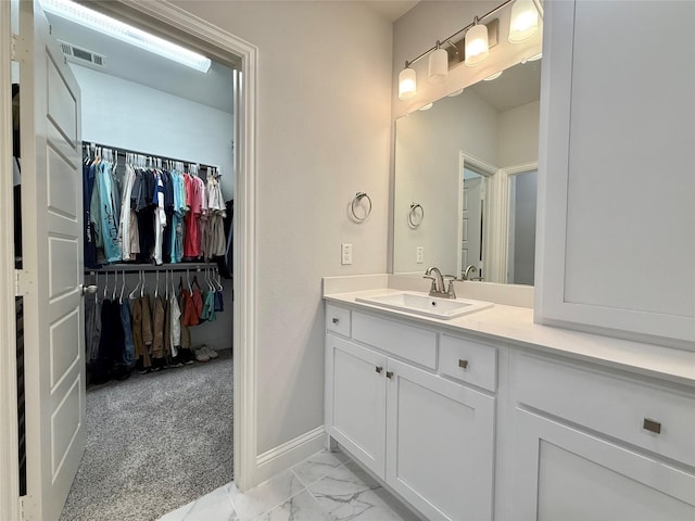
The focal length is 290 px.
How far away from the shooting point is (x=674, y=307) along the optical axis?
82 centimetres

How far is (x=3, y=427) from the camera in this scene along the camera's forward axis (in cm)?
92

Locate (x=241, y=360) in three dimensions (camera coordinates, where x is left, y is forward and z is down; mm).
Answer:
(517, 1414, 491)

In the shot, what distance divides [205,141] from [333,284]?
8.38ft

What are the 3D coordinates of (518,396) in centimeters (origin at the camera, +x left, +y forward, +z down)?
(-53, 89, 42)

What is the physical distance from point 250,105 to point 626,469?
1.81 meters

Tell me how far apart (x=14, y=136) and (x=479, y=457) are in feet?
6.46

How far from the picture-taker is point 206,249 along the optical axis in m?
2.97

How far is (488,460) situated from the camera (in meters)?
0.96

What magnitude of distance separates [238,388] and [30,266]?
3.02ft

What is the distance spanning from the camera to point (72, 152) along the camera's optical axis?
1418 mm

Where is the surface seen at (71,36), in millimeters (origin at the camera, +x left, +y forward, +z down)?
(2037, 2133, -1652)

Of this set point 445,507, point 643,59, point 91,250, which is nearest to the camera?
point 643,59

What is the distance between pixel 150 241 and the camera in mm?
2596

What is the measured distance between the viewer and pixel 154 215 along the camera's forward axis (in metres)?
2.58

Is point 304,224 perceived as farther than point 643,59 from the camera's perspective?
Yes

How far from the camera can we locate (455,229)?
5.67 ft

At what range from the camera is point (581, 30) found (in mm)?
1001

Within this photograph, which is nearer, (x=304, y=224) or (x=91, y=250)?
(x=304, y=224)

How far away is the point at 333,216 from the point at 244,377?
0.98 meters

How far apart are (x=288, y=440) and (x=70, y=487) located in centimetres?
100

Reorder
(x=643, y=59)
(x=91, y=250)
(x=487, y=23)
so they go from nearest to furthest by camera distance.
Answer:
1. (x=643, y=59)
2. (x=487, y=23)
3. (x=91, y=250)
